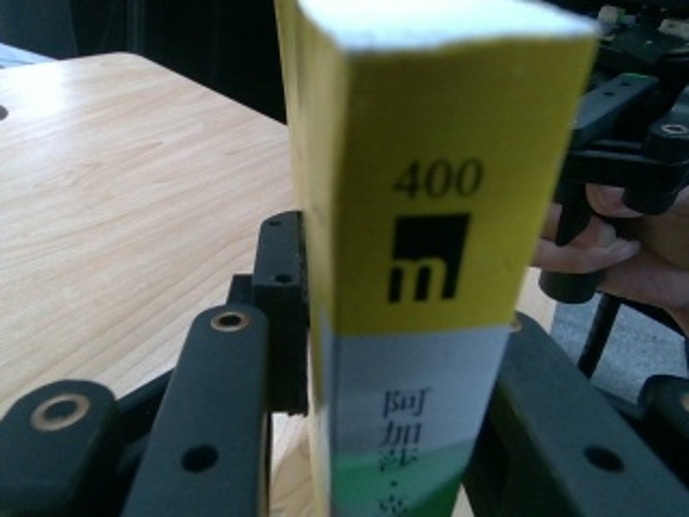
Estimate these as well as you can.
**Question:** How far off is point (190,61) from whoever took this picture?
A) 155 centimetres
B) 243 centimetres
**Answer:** A) 155 centimetres

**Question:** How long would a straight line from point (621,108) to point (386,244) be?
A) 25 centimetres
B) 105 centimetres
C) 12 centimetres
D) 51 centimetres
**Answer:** C) 12 centimetres

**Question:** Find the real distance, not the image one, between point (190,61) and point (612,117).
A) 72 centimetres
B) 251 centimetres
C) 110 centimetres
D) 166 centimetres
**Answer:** D) 166 centimetres

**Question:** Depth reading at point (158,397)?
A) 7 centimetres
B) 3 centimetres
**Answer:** A) 7 centimetres

